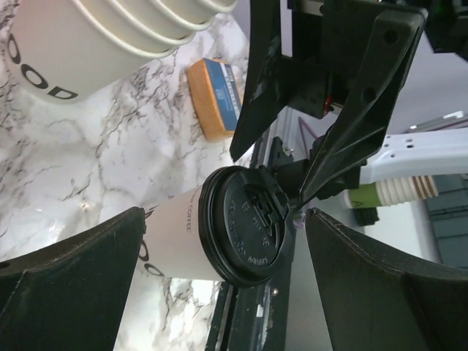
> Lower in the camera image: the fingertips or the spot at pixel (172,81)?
the fingertips
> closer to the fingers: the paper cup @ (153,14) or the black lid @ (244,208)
the black lid
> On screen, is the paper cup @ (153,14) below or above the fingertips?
above
